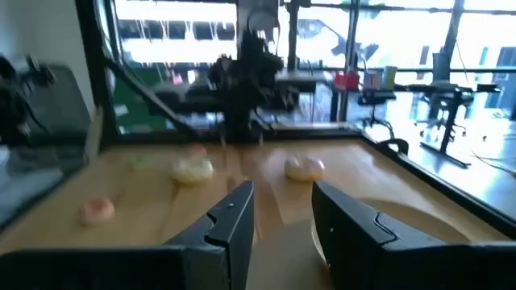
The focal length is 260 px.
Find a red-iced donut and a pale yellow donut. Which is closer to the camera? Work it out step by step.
Red-iced donut: pixel (97, 210), depth ≈ 39.7 cm
Pale yellow donut: pixel (303, 166), depth ≈ 53.7 cm
Depths: 39.7 < 53.7
Closer: red-iced donut
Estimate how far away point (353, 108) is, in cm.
346.7
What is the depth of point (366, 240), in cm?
6.3
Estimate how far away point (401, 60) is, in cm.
354.8
